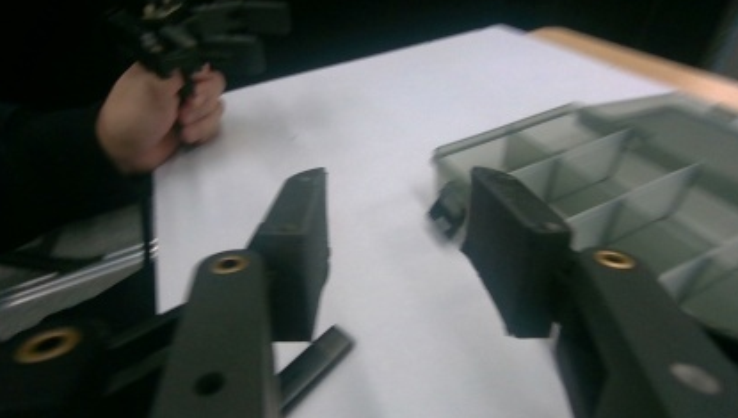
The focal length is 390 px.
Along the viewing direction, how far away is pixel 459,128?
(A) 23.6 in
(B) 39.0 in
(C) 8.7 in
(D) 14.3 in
(D)
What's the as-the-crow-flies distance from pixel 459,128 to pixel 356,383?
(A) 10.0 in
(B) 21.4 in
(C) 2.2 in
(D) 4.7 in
(A)
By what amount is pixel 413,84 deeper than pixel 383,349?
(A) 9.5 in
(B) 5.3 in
(A)
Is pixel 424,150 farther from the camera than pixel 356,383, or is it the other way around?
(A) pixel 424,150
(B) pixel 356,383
(A)
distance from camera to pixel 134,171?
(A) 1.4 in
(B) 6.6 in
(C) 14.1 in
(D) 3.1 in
(C)
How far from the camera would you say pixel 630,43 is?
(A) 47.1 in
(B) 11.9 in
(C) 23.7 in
(A)
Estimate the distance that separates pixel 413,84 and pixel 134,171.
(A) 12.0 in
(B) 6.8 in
(A)
